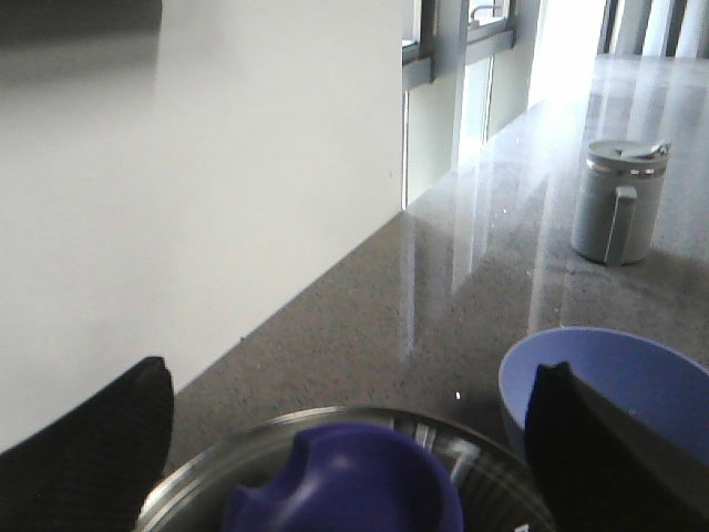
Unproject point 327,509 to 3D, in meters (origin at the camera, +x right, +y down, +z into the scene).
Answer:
(-0.007, 0.070, 0.146)

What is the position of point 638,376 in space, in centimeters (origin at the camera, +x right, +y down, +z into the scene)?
(21.3, 10.0, 41.5)

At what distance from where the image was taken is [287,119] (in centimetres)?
51.4

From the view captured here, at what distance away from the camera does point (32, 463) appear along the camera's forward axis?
7.1 cm

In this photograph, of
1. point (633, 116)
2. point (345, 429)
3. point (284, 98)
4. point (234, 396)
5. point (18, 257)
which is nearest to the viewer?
point (345, 429)

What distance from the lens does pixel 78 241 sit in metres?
0.35

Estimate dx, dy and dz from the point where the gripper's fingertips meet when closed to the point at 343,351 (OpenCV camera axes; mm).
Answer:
(-10, 67, 390)

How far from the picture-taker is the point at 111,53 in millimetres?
344

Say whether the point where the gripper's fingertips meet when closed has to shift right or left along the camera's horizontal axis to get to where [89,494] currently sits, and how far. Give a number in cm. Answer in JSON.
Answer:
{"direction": "left", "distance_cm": 3.9}

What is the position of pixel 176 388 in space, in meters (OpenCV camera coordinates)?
(-0.149, 0.120, 0.458)

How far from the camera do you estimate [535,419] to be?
0.367 feet

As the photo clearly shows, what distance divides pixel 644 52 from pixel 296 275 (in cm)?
208.9

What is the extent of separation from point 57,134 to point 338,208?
1.140 ft

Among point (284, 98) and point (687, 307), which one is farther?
point (687, 307)

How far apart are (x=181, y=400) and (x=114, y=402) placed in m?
0.39

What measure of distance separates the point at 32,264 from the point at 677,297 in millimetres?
593

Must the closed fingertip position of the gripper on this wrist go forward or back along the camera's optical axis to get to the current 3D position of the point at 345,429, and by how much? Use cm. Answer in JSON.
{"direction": "forward", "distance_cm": 4.8}

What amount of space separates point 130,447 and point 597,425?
0.08 meters

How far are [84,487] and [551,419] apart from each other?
0.263ft

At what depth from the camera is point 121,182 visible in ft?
1.21

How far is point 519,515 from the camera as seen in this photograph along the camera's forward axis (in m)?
0.19

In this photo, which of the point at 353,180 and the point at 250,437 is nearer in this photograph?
the point at 250,437

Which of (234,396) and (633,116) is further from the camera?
(633,116)

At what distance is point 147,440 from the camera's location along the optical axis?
0.10 metres

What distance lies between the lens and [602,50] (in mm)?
2201

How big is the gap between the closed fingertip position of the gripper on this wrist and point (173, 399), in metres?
0.04

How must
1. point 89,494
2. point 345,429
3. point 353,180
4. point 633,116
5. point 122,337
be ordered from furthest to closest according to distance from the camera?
point 633,116 → point 353,180 → point 122,337 → point 345,429 → point 89,494
